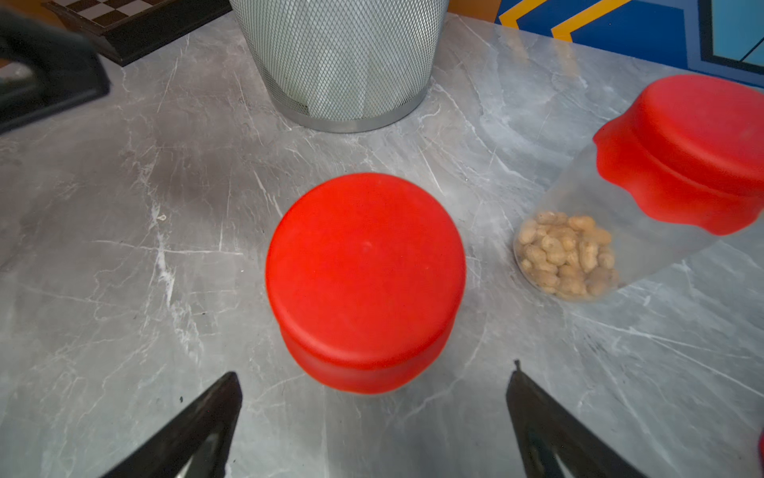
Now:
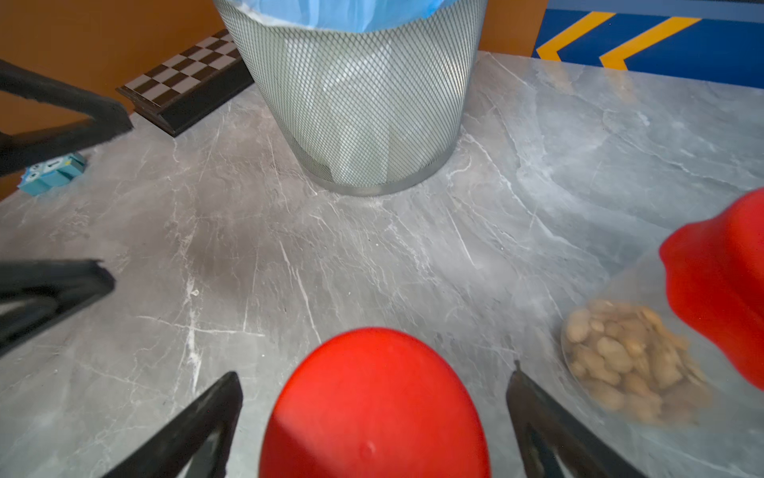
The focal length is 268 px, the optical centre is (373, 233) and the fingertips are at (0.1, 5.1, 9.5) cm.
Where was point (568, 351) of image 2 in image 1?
[519, 254]
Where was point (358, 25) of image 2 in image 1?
out of view
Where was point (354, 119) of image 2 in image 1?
[336, 40]
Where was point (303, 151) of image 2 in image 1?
[277, 85]
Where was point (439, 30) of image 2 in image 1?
out of view
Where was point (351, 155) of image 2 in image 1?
[330, 82]
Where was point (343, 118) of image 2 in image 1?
[325, 37]
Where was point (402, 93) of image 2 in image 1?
[384, 16]
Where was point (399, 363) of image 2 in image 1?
[388, 191]
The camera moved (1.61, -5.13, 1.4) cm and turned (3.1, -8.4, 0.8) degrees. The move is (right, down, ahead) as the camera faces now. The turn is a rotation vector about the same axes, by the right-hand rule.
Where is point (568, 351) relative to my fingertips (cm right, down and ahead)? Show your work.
Same point in image 1: (519, 254)
Lens distortion: small
With the camera's turn undone = (519, 254) rotated by (-3.1, 8.4, -0.8) degrees = (576, 269)
Parallax in y = 269 - 351 = -82 px
Pixels from centre = 269 - 233 = 36 px
Depth = (focal length × move down - pixels from centre × move ahead) / parallax = (268 × (-5.13) - 36 × 1.4) / (-82) = (-1374.84 - 50.4) / (-82) = -1425.24 / (-82) = 17.4 cm
Right of the camera ≈ 12.7 cm
Down from the camera ≈ 7.1 cm
Offset = (right, down, depth) - fingertips = (12.7, 7.1, 17.4) - (0.1, 5.1, 9.5) = (12.6, 2.0, 7.9) cm
Would the fingertips close on that exact spot? no
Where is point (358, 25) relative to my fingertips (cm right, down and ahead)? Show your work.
Same point in image 1: out of view, so can't triangulate
Depth ≈ 15.5 cm
Right of the camera ≈ -0.9 cm
Down from the camera ≈ -11.2 cm
Offset = (right, down, depth) - fingertips = (-0.9, -11.2, 15.5) - (0.1, 5.1, 9.5) = (-1.0, -16.3, 6.0) cm
Would the fingertips close on that exact spot? no
